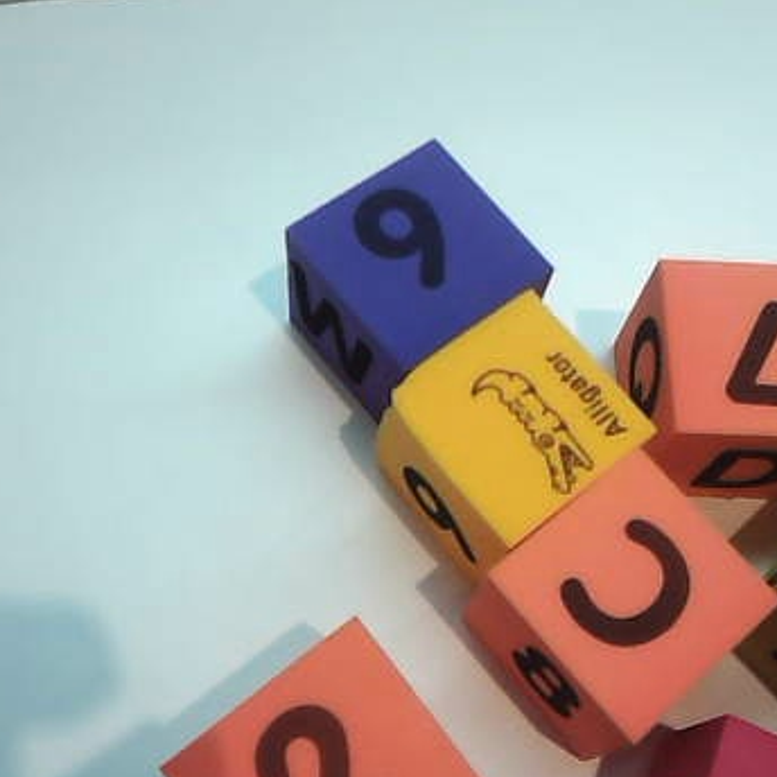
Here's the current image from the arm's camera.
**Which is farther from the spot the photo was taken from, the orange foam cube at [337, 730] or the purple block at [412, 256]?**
the purple block

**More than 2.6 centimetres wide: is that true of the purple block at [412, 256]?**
yes

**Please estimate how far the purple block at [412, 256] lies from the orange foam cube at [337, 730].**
approximately 11.8 centimetres

